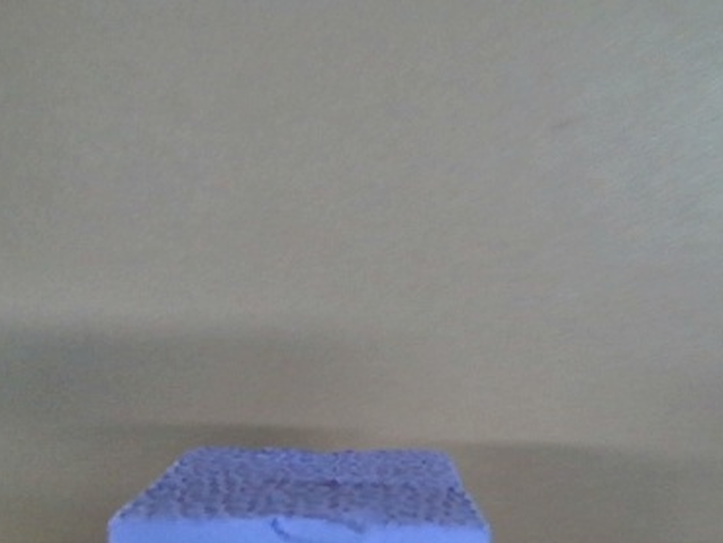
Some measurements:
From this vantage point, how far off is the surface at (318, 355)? 244mm
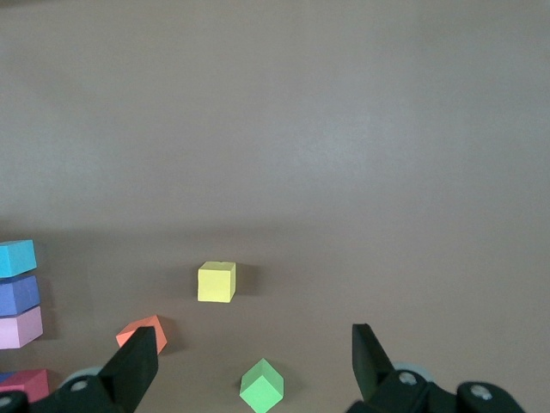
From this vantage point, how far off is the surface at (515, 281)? 640mm
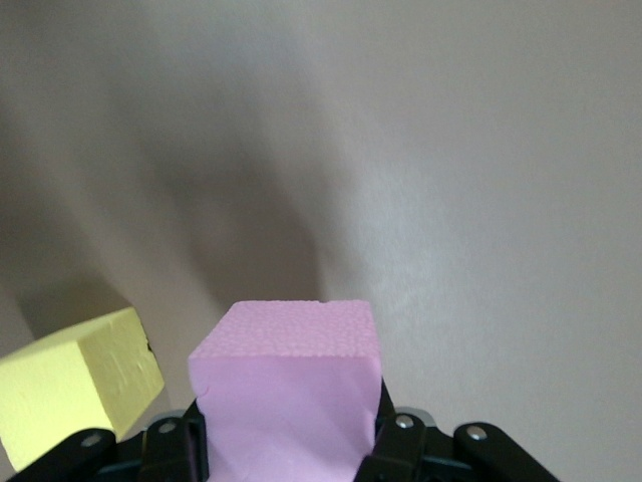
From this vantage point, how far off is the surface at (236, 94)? 236mm
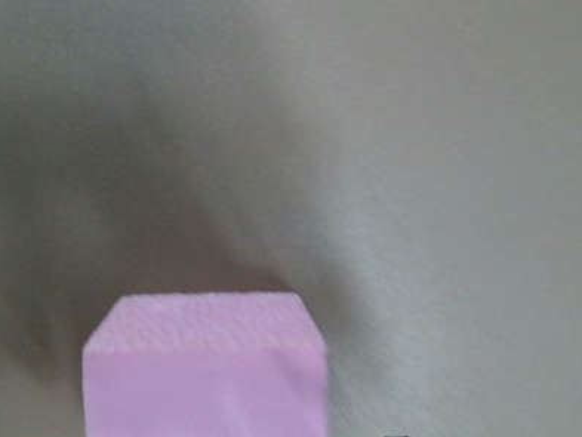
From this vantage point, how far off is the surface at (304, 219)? 195mm
